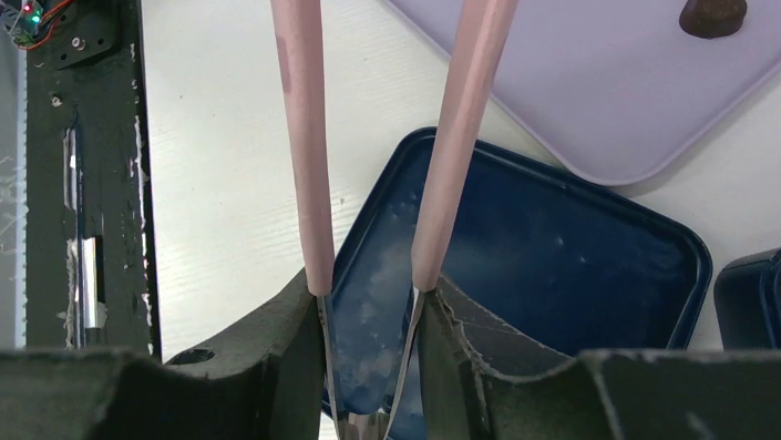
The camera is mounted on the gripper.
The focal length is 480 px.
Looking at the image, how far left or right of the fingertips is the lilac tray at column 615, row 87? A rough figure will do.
Approximately 14 centimetres to the right.
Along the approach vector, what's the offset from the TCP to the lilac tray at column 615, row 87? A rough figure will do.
15 centimetres.
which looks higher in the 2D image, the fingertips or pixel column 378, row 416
In the 2D image, the fingertips appear higher than pixel column 378, row 416.
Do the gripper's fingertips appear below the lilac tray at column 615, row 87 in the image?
Yes.
